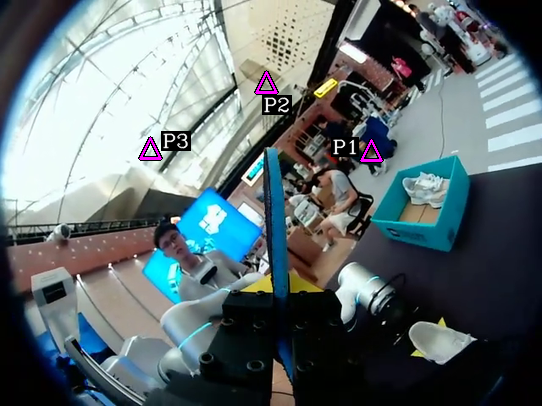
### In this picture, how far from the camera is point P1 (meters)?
3.99 m.

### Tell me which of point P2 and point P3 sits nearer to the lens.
Point P3.

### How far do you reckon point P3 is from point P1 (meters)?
6.24 m.

